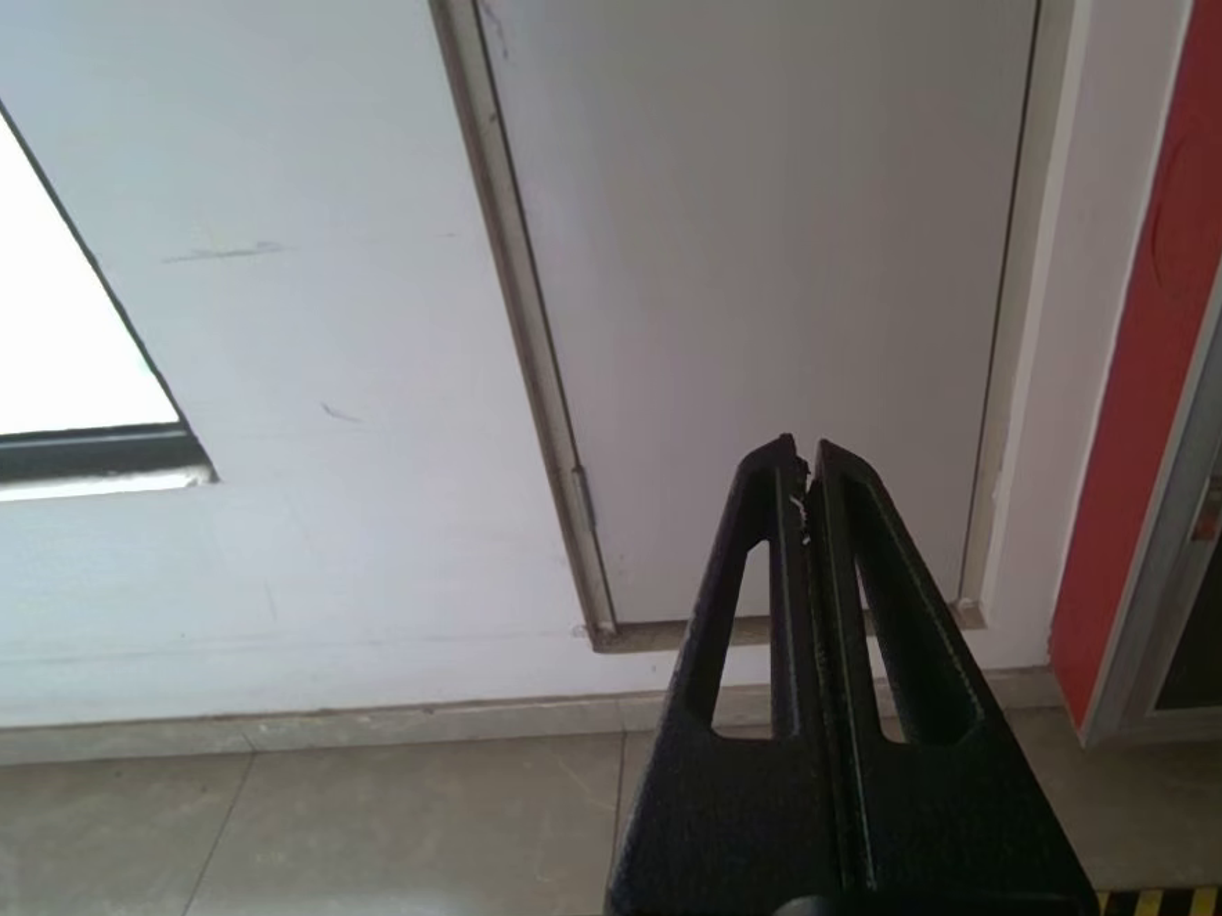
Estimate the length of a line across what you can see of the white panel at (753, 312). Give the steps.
Real span ≈ 50.7 cm
Endpoints: (547, 312), (995, 312)
Apparent span = 995 − 547 = 448 px
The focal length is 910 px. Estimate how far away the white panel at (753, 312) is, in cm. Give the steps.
Depth = focal length × real span / apparent span = 910 × 50.7 / 448 = 103.0 cm
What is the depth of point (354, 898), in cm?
126.5
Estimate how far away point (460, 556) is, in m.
1.227
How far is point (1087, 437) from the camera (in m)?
1.093
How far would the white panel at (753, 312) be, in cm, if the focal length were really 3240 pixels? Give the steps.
Depth = focal length × real span / apparent span = 3240 × 50.7 / 448 = 366.7 cm
